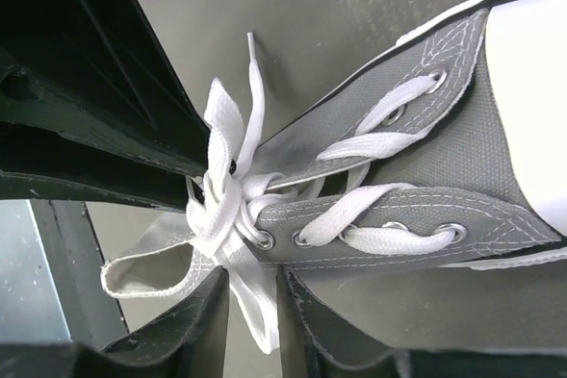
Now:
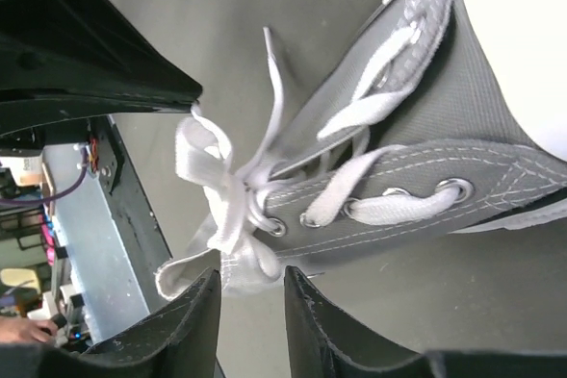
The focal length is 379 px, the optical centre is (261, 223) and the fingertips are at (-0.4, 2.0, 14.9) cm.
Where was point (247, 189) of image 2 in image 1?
[242, 197]
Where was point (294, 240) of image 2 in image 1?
[278, 255]
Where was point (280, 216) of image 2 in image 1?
[272, 231]
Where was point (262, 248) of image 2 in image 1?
[247, 257]
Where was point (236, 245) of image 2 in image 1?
[217, 251]
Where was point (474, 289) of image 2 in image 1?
[425, 315]
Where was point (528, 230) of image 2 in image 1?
[488, 271]
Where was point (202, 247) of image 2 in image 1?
[159, 244]
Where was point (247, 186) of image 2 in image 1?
[242, 194]
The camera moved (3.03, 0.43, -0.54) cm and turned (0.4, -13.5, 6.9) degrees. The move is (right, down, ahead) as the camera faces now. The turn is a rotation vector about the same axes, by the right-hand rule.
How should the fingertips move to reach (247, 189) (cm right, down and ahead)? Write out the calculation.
Same point in image 1: (242, 197)
Lens distortion: small
Without the rotation = (242, 197) rotated by (-0.4, 13.5, -6.9) degrees = (329, 196)
Parallax in x = 329 − 247 = 82 px
Pixels from centre = 329 − 261 = 68 px
Depth = (focal length × move right − pixels from centre × move ahead) / parallax = (379 × 3.03 − 68 × (-0.54)) / 82 = (1148.37 − (-36.72)) / 82 = 1185.09 / 82 = 14.5 cm
Right of the camera = (x − centre x) × depth / focal length = (247 − 261) × 14.5 / 379 = -0.5 cm
Down from the camera = (y − centre y) × depth / focal length = (189 − 223) × 14.5 / 379 = -1.3 cm
From the fingertips = (right, down, depth) − fingertips = (-0.5, -1.3, 14.5) − (-0.4, 2.0, 14.9) = (-0.1, -3.3, -0.4) cm
Between the fingers? no
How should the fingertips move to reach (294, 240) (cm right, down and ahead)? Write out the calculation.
Same point in image 1: (278, 255)
Lens distortion: small
Without the rotation = (278, 255) rotated by (-0.4, 13.5, -6.9) degrees = (374, 251)
Parallax in x = 374 − 294 = 80 px
Pixels from centre = 374 − 261 = 113 px
Depth = (focal length × move right − pixels from centre × move ahead) / parallax = (379 × 3.03 − 113 × (-0.54)) / 80 = (1148.37 − (-61.02)) / 80 = 1209.39 / 80 = 15.1 cm
Right of the camera = (x − centre x) × depth / focal length = (294 − 261) × 15.1 / 379 = 1.3 cm
Down from the camera = (y − centre y) × depth / focal length = (240 − 223) × 15.1 / 379 = 0.7 cm
From the fingertips = (right, down, depth) − fingertips = (1.3, 0.7, 15.1) − (-0.4, 2.0, 14.9) = (1.7, -1.3, 0.2) cm
Between the fingers? maybe
